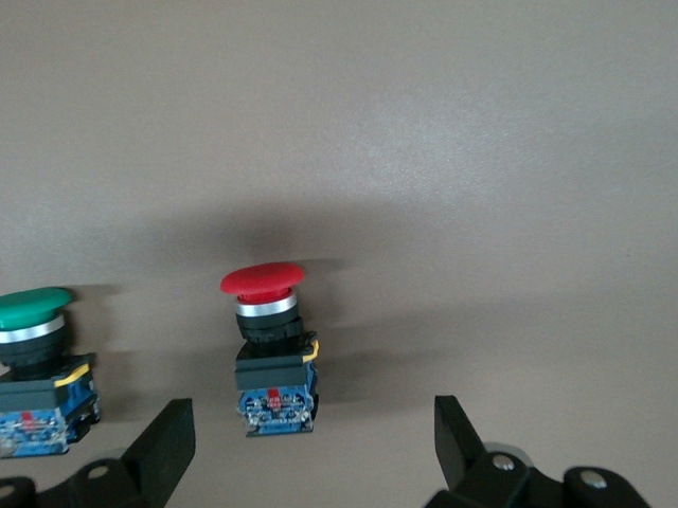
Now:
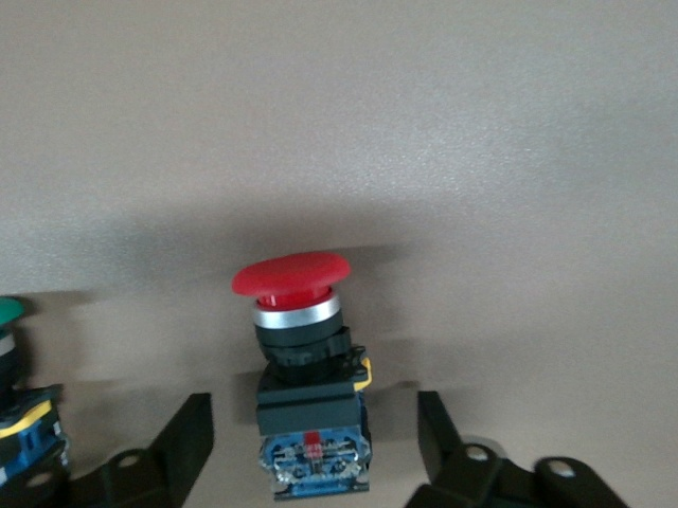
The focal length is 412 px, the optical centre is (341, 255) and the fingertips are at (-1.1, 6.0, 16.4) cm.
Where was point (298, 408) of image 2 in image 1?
[263, 372]
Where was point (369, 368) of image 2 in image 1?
[316, 346]
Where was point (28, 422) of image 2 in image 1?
[74, 378]
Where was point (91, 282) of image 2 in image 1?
[119, 278]
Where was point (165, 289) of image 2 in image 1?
[173, 285]
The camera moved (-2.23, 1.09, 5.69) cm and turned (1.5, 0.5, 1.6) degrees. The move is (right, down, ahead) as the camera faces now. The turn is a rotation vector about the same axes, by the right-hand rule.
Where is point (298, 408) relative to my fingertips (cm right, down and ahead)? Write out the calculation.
Same point in image 1: (263, 372)
Lens distortion: small
Without the rotation = (263, 372) rotated by (-1.5, -0.5, -1.6) degrees = (262, 386)
Disparity in x = 262 − 298 = -36 px
Pixels from centre = 262 − 341 = -79 px
Depth = (focal length × move right − pixels from centre × move ahead) / disparity = (412 × (-2.23) − (-79) × 5.69) / (-36) = (-918.76 − (-449.51)) / (-36) = -469.25 / (-36) = 13.0 cm
Right of the camera = (x − centre x) × depth / focal length = (298 − 341) × 13.0 / 412 = -1.4 cm
Down from the camera = (y − centre y) × depth / focal length = (408 − 255) × 13.0 / 412 = 4.8 cm
From the fingertips = (right, down, depth) − fingertips = (-1.4, 4.8, 13.0) − (-1.1, 6.0, 16.4) = (-0.3, -1.2, -3.4) cm
Is that point where the fingertips would close? maybe
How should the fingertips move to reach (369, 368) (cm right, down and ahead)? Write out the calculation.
Same point in image 1: (316, 346)
Lens distortion: small
Without the rotation = (316, 346) rotated by (-1.5, -0.5, -1.6) degrees = (315, 358)
Disparity in x = 315 − 369 = -54 px
Pixels from centre = 315 − 341 = -26 px
Depth = (focal length × move right − pixels from centre × move ahead) / disparity = (412 × (-2.23) − (-26) × 5.69) / (-54) = (-918.76 − (-147.94)) / (-54) = -770.82 / (-54) = 14.3 cm
Right of the camera = (x − centre x) × depth / focal length = (369 − 341) × 14.3 / 412 = 1.0 cm
Down from the camera = (y − centre y) × depth / focal length = (368 − 255) × 14.3 / 412 = 3.9 cm
From the fingertips = (right, down, depth) − fingertips = (1.0, 3.9, 14.3) − (-1.1, 6.0, 16.4) = (2.1, -2.1, -2.1) cm
Is that point where the fingertips would close? no
